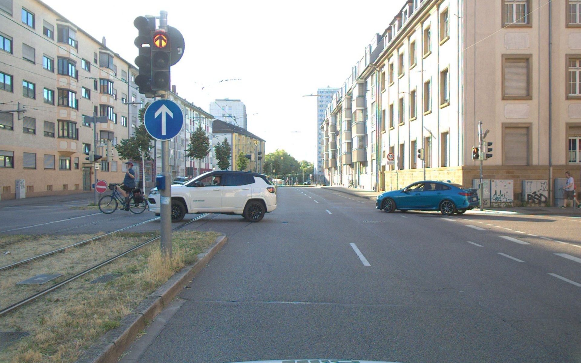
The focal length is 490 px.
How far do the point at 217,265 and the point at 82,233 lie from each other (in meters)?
6.15

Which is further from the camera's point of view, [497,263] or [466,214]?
[466,214]

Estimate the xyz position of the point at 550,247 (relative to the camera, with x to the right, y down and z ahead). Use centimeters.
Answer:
(576, 149, 1102)

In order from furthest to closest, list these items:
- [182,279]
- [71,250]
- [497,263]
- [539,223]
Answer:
[539,223], [71,250], [497,263], [182,279]

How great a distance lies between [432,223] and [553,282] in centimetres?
923

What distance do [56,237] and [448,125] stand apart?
21629 mm

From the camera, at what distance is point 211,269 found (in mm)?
8001

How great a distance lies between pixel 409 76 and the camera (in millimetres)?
35507

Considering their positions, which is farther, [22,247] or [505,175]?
[505,175]

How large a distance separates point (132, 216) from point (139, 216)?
11.0 inches

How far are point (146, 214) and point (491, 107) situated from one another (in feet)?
58.1

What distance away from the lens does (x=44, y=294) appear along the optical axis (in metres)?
5.99

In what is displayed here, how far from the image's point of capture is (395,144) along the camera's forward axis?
39.7 metres

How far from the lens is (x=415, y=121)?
33.9 meters

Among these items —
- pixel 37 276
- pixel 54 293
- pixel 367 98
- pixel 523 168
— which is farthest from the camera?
pixel 367 98

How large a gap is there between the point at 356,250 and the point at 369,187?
4096 centimetres

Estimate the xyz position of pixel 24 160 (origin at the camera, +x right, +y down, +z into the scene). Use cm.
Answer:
(-2151, -136, 3876)

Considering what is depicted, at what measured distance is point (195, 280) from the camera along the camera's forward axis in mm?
7206

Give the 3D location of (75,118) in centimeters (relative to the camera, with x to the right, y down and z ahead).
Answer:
(-2084, -541, 4624)

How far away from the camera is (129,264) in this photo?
796 cm

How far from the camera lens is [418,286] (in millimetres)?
6998

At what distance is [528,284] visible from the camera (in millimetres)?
7253

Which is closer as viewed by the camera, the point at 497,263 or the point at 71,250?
the point at 497,263
